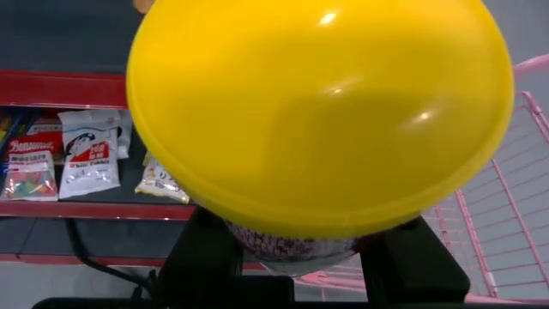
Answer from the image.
The spot at x=82, y=65 has a depth from the camera of 303 mm.
Measured from the camera, the spot at x=61, y=235 is 1002 mm away.
The depth of the spot at x=120, y=145 is 698 mm.
In this image, the depth of the spot at x=23, y=157 is roughly 665 mm.
In this image, the depth of the spot at x=176, y=197 is roughly 661 mm.
The distance between the lens and the spot at x=117, y=198 is 666 mm.
